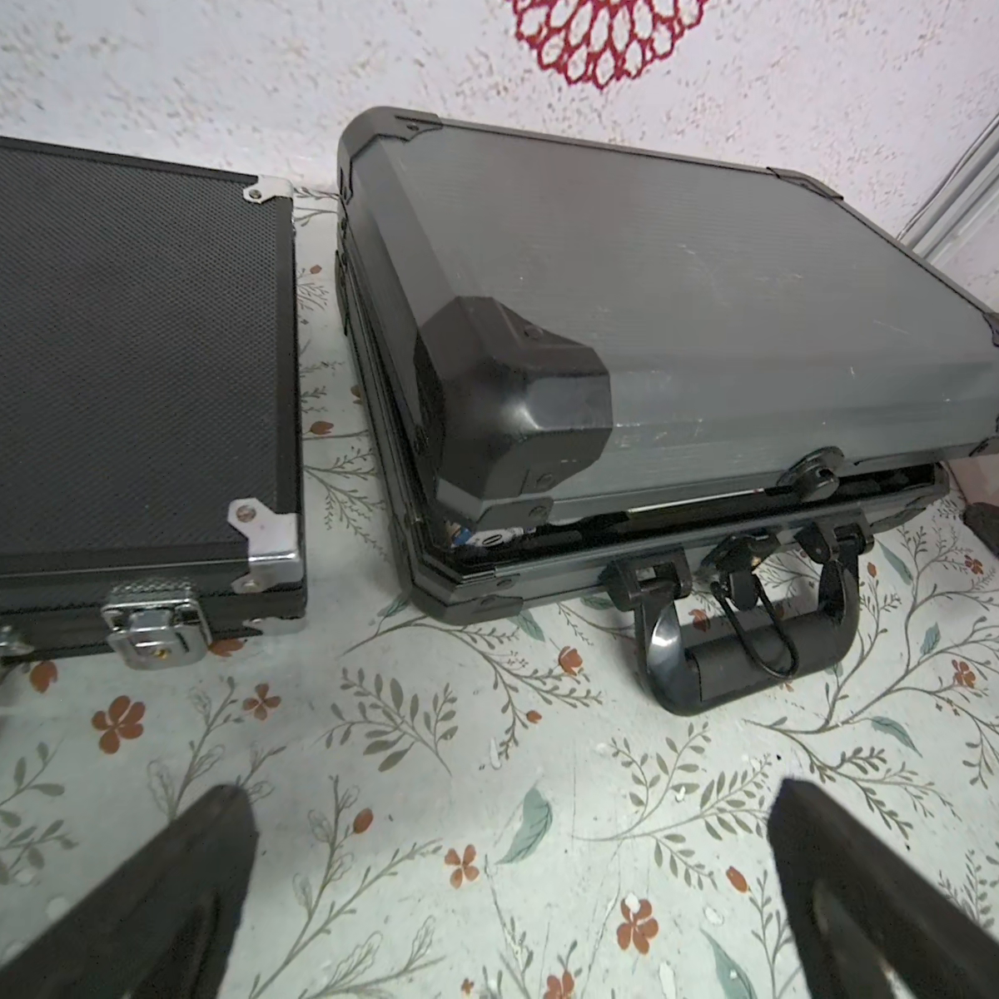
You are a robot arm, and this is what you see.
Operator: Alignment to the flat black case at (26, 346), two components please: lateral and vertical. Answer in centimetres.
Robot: left 17.0 cm and up 4.5 cm
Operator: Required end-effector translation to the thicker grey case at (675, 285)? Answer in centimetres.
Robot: right 5.5 cm, up 6.0 cm and forward 15.5 cm
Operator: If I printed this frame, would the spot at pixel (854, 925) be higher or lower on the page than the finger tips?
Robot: lower
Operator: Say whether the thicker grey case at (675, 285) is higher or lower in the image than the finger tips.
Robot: higher
